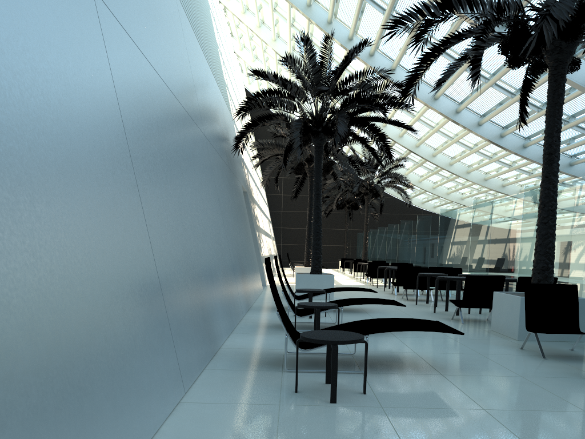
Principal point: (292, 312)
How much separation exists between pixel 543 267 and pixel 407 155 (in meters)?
20.8

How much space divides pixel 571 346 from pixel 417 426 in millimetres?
4518

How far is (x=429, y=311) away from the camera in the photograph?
424 inches

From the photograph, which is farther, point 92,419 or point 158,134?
point 158,134

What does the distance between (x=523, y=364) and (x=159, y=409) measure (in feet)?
13.9

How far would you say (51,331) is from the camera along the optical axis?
87.1 inches

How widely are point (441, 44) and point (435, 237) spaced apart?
10143mm

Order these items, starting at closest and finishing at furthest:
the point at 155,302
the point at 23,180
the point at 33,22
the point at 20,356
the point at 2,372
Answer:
the point at 2,372 < the point at 20,356 < the point at 23,180 < the point at 33,22 < the point at 155,302

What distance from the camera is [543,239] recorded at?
762cm

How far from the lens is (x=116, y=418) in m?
2.72

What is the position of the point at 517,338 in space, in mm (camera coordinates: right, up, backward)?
(3310, -388, -7316)

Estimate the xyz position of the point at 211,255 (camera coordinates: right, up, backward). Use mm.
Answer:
(-1130, 783, -6916)

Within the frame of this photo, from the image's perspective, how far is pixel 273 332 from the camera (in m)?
7.50

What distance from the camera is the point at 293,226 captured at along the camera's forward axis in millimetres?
37630

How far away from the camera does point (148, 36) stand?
18.4 ft

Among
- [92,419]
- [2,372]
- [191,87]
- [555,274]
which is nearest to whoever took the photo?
[2,372]

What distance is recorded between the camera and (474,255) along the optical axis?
12812mm

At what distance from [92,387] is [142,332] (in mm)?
949

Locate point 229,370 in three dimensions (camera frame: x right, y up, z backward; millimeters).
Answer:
(-641, -593, -5106)

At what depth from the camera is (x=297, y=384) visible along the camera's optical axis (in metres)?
4.33

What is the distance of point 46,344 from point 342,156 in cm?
1627

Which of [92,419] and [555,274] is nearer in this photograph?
[92,419]

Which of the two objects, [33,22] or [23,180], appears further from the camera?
[33,22]
